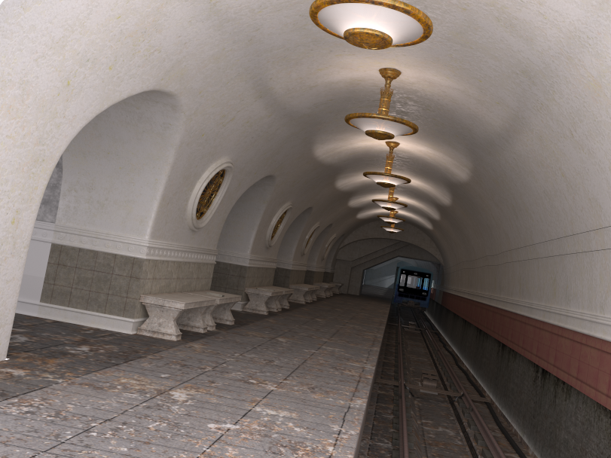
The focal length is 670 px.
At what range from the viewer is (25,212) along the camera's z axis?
5876 millimetres

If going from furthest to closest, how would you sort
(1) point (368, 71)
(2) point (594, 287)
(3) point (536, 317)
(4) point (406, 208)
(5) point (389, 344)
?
(4) point (406, 208) > (5) point (389, 344) > (3) point (536, 317) > (1) point (368, 71) > (2) point (594, 287)

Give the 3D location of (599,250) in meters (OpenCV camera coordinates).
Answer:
(3.37, 0.25, 7.54)

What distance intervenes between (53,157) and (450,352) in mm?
18860

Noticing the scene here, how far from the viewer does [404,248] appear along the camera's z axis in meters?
35.0

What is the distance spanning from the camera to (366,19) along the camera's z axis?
199 inches

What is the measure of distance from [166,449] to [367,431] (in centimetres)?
616

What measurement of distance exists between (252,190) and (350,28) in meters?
9.17

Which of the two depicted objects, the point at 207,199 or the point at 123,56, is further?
the point at 207,199

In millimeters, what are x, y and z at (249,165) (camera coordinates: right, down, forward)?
(-955, -1095, 11503)

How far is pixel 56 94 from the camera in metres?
5.63

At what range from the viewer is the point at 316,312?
1794 cm

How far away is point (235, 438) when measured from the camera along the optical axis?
4.65 metres

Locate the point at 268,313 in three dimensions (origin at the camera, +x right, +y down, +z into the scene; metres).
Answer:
(-0.82, 1.89, 15.04)

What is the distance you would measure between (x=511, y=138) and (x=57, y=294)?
644cm

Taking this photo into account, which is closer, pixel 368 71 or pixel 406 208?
pixel 368 71

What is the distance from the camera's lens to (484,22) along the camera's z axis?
642 cm

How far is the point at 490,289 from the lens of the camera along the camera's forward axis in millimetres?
16569

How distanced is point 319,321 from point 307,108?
6201 mm

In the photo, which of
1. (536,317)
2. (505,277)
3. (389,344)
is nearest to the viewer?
(536,317)

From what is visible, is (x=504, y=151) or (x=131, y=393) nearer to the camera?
(x=131, y=393)

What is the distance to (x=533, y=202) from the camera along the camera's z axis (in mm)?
10139

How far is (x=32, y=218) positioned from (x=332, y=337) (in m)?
7.22
